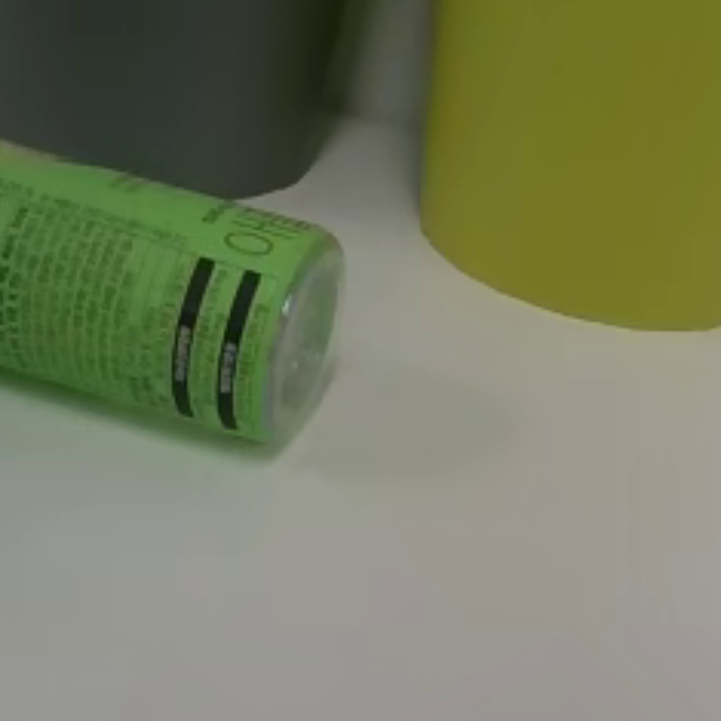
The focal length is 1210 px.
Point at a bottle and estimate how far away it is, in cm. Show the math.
Position in the image: (225, 317)
Opposite edges: (20, 372), (75, 168)
Size in pixels = √((75 − 20)² + (372 − 168)²) = 211 px
Actual size ≈ 5.9 cm
Distance = focal length × actual size / size in pixels = 1210 × 5.9 / 211 = 33.8 cm
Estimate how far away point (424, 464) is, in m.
0.36
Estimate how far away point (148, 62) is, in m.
0.45
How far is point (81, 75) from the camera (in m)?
0.45
